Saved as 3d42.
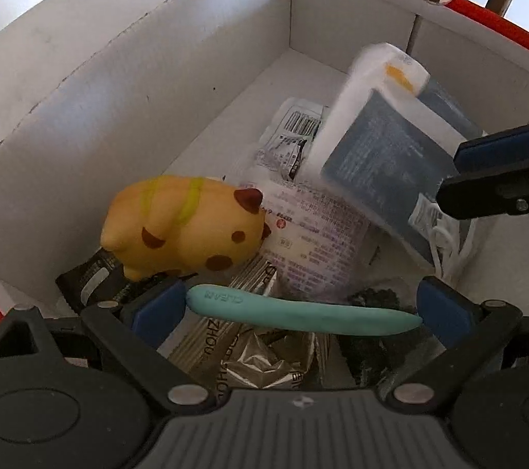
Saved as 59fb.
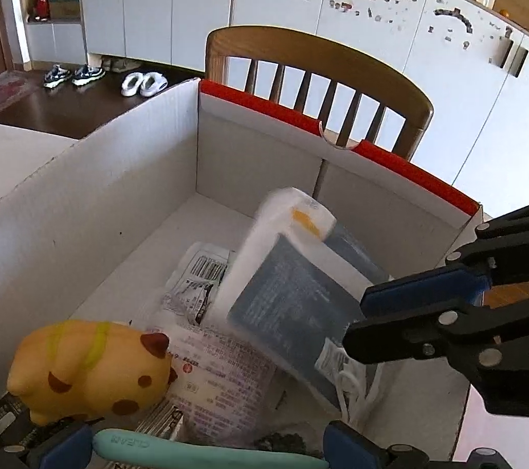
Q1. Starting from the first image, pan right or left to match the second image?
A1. right

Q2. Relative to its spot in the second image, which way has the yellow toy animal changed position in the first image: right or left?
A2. right

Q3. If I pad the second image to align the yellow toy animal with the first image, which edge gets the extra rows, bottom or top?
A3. bottom

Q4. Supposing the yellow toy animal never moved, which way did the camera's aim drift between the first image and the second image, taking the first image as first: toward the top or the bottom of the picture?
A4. the top

